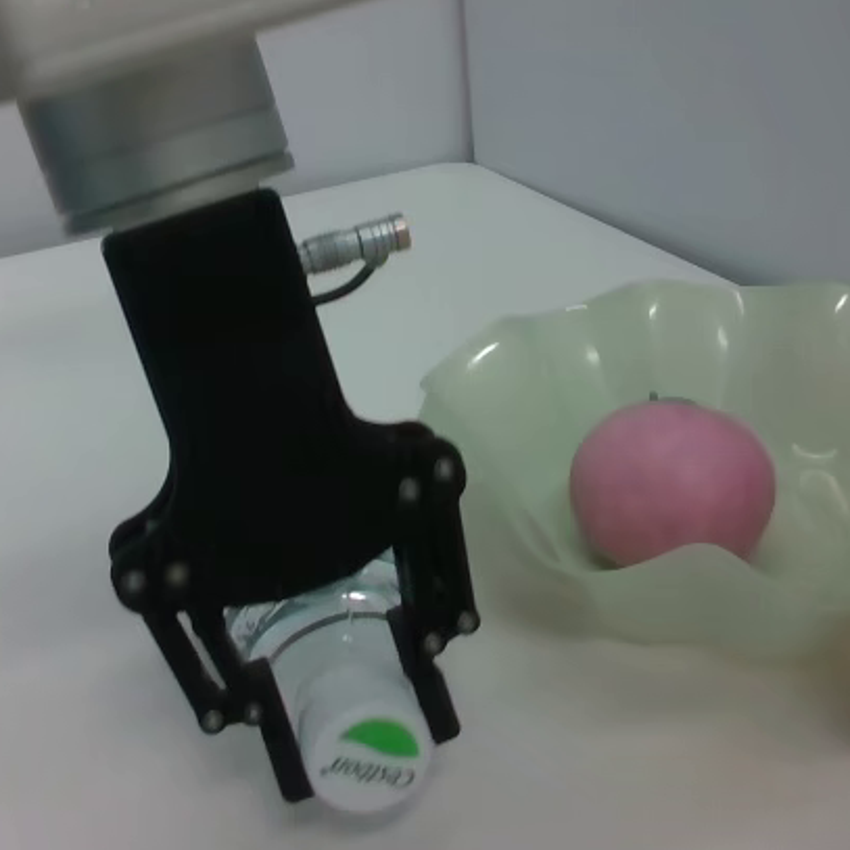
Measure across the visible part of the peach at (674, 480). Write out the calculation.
Physical span ≈ 6.8 cm
Endpoints: (570, 488), (776, 474)
Apparent span = √((776 - 570)² + (488 - 474)²) = 206 px
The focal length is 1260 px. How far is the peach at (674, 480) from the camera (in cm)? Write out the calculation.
Distance from the camera = focal length · physical span / apparent span = 1260 · 6.8 / 206 = 41.6 cm
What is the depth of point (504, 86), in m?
0.857
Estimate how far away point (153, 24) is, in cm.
22.9
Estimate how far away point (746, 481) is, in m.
0.414
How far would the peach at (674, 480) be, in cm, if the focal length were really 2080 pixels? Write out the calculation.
Distance from the camera = focal length · physical span / apparent span = 2080 · 6.8 / 206 = 68.7 cm
